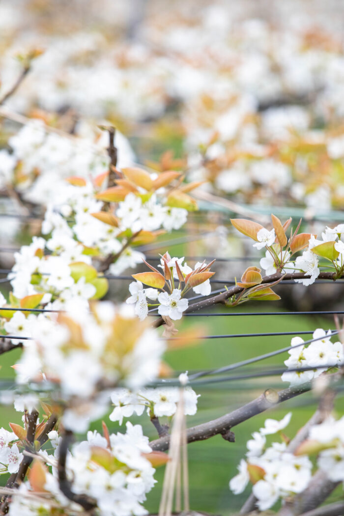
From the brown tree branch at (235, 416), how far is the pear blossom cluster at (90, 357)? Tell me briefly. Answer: I get 29.7 cm.
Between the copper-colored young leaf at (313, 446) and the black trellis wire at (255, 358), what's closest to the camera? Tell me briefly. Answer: Pretty sure it's the copper-colored young leaf.
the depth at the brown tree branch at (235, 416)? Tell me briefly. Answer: It's about 88.0 cm away.
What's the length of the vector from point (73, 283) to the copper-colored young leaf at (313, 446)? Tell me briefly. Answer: Around 43.9 cm, point to point.
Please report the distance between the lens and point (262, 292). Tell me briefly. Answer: Close to 86.9 cm.
